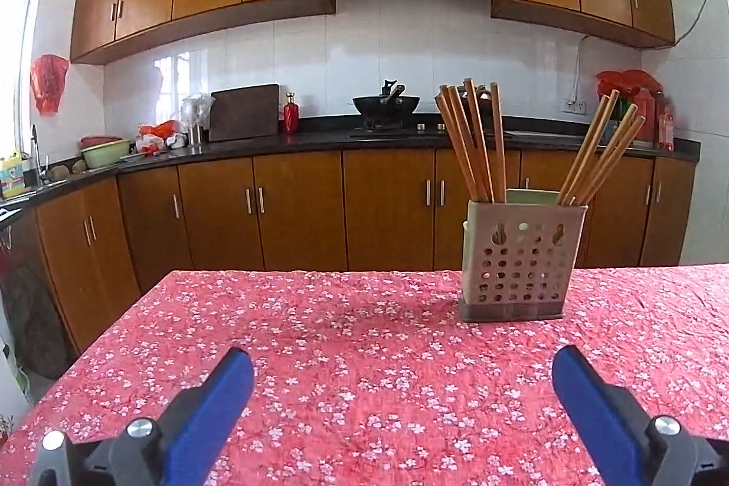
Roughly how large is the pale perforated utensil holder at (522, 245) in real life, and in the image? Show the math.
Actual size ~ 15.5 cm
Opposite edges: (518, 320), (528, 190)
Size in pixels = sqrt((528 - 518)**2 + (320 - 190)**2) = 130 px
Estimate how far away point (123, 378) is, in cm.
27.7
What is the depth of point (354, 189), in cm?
148.2
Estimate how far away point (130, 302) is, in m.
1.46
